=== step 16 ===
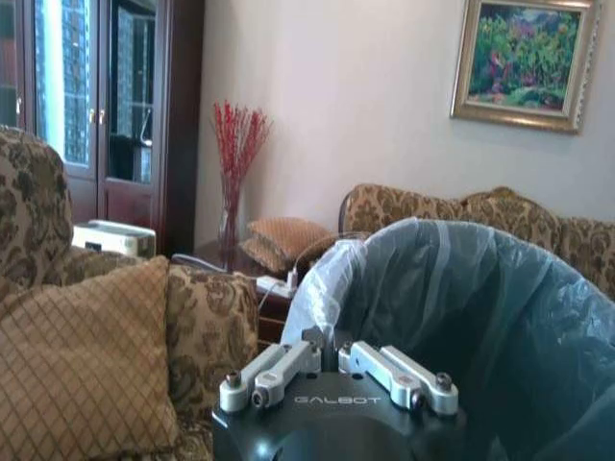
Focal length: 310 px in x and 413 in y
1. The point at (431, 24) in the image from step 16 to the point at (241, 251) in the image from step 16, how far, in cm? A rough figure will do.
approximately 167 cm
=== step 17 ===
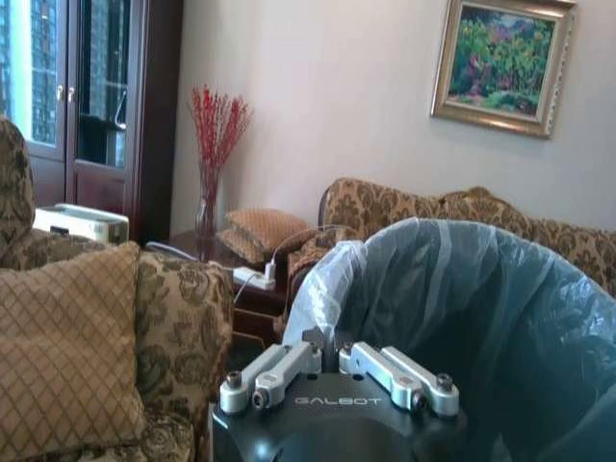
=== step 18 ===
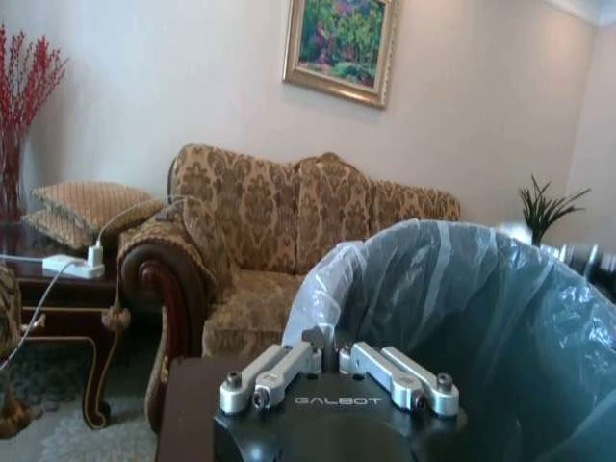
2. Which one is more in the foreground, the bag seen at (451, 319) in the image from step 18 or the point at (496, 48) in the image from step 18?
the bag seen at (451, 319) in the image from step 18
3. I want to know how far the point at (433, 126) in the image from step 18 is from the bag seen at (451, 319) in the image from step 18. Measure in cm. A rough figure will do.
approximately 250 cm
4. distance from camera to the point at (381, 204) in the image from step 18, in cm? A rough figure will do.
approximately 214 cm
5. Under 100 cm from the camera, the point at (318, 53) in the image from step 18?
no
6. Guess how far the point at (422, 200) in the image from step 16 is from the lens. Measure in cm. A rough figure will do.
approximately 191 cm
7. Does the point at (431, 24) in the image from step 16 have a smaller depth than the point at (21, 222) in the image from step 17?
no
